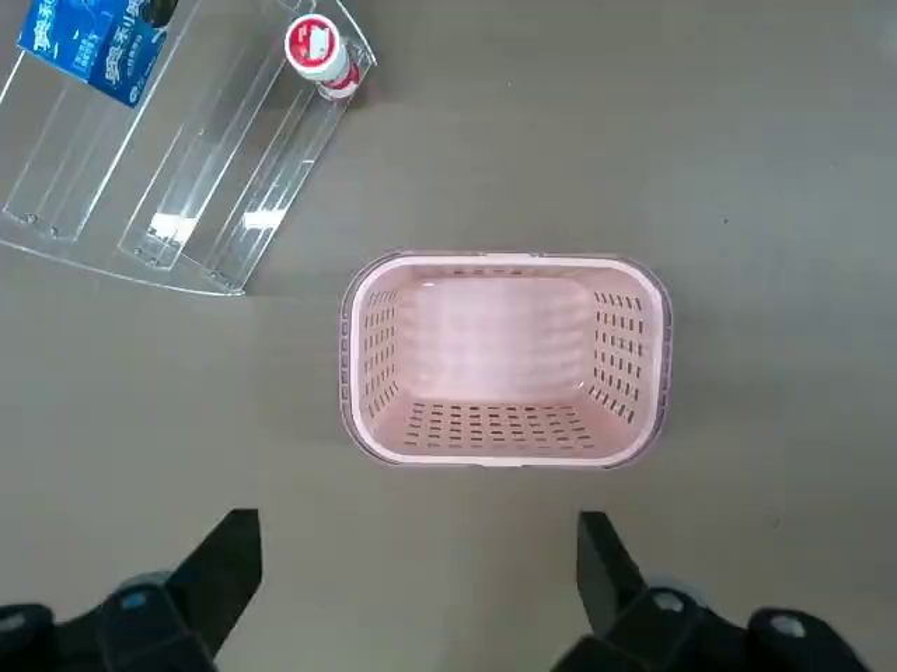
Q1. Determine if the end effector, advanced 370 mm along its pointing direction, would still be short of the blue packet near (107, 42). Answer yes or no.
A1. no

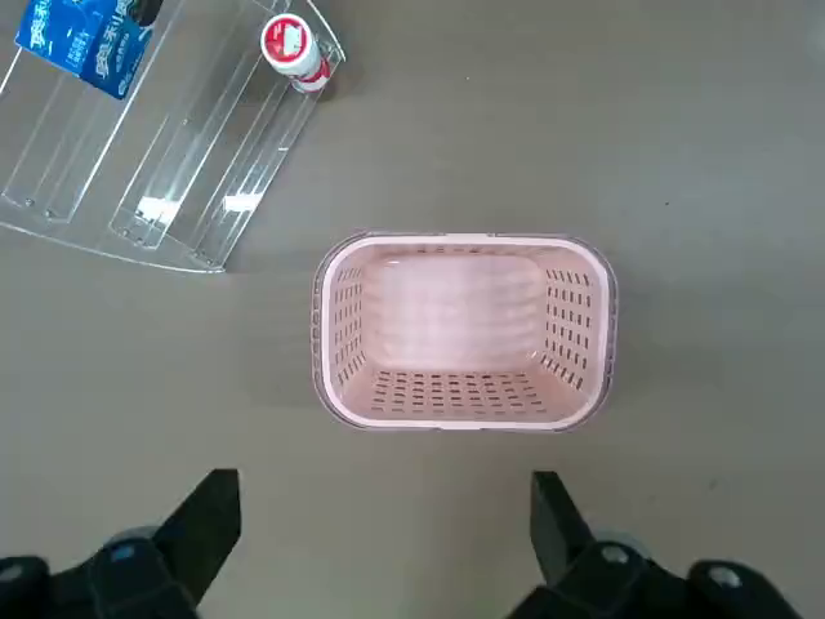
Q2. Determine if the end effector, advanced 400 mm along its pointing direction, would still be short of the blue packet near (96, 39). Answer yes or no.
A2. no

